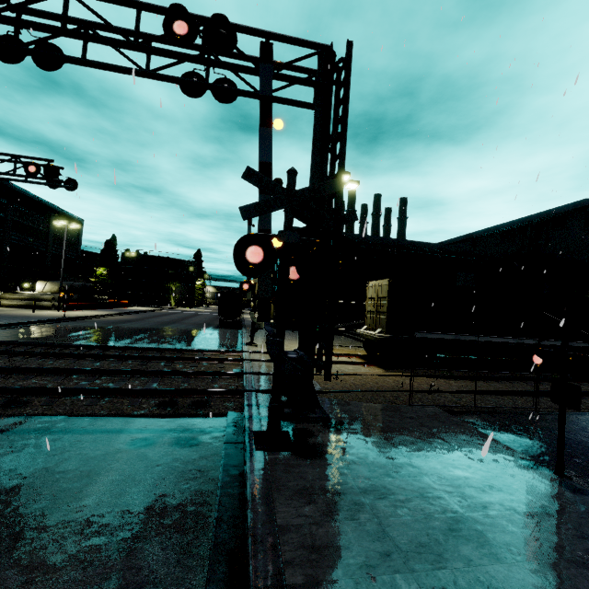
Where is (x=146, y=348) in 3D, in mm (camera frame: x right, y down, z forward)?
(-6979, 2544, 13914)

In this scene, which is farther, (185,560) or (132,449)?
(132,449)

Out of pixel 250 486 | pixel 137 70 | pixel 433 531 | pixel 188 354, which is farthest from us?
pixel 188 354

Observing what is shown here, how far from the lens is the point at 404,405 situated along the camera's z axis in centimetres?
824

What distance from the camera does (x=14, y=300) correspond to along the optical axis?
115 feet

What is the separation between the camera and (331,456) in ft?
16.9

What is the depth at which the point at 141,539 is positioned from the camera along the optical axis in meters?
3.43

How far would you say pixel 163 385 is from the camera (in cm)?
905

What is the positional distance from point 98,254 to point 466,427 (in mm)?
86308

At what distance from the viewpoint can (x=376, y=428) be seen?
6488 millimetres

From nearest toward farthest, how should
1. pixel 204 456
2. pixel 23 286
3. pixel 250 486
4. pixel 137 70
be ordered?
pixel 250 486 < pixel 204 456 < pixel 137 70 < pixel 23 286

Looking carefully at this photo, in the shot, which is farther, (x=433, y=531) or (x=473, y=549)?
(x=433, y=531)

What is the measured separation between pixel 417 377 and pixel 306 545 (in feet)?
31.5

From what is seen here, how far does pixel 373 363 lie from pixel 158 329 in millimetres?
18222

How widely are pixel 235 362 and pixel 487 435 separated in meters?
9.12

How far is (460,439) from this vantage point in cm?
622

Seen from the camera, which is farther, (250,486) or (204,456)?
(204,456)

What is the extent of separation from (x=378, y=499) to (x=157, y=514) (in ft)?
9.66

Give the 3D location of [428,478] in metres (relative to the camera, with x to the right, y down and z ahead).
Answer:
(2.12, 2.91, 4.66)

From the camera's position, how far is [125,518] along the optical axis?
3729mm

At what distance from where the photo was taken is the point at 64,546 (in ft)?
10.7

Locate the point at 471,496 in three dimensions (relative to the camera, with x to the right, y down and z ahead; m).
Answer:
(2.56, 2.92, 4.26)

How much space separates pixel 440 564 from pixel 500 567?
2.09 ft
